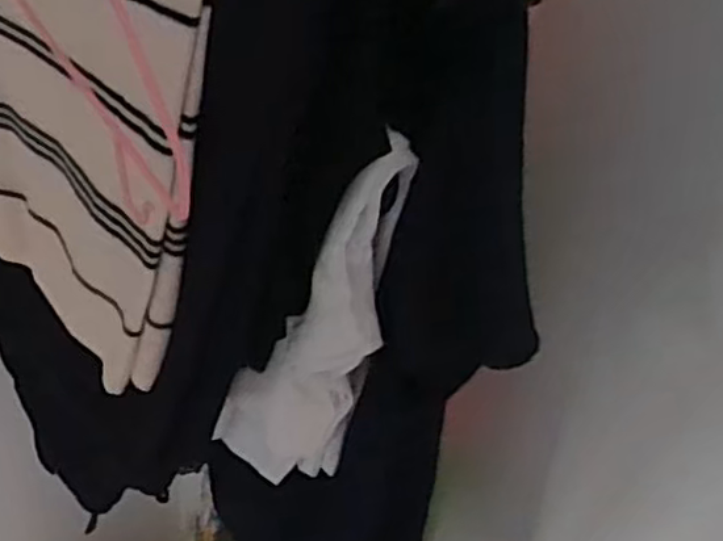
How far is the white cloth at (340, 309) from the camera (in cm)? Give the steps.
Opposite edges: (396, 131), (268, 483)
Real size ≈ 22.4 cm
Apparent size = sqrt((396 - 268)^2 + (483 - 131)^2) = 375 px
Focal length ≈ 840 px
Depth = focal length * real size / apparent size = 840 * 22.4 / 375 = 50.2 cm
